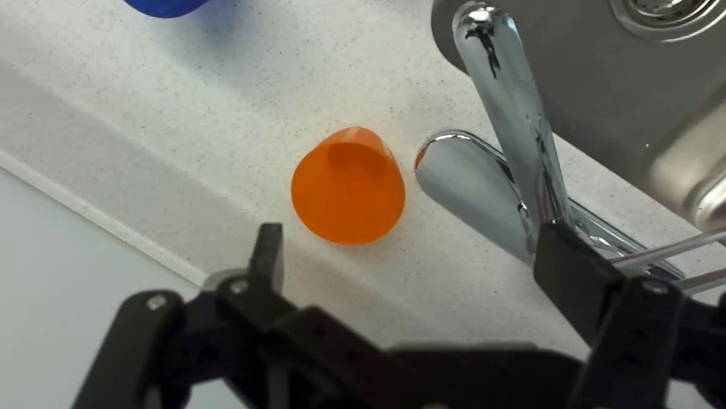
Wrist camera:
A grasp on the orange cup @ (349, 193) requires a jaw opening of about 8.0 cm.
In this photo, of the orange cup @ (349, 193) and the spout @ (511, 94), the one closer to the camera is the spout.
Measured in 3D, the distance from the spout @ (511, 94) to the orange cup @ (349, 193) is 17.5 cm.
